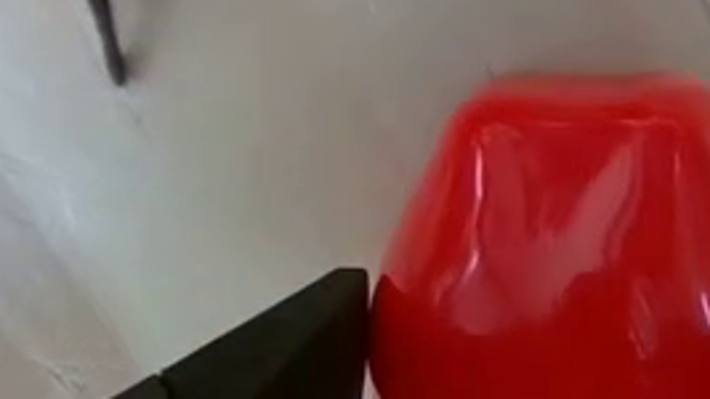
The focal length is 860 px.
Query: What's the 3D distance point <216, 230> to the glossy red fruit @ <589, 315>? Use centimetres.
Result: 5.6 cm
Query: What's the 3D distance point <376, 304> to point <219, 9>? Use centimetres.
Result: 4.3 cm
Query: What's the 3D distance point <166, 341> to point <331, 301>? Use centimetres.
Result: 4.4 cm
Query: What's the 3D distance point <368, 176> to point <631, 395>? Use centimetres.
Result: 4.6 cm
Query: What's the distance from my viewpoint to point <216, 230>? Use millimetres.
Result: 125 mm
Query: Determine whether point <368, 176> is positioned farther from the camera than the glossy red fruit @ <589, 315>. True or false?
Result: true
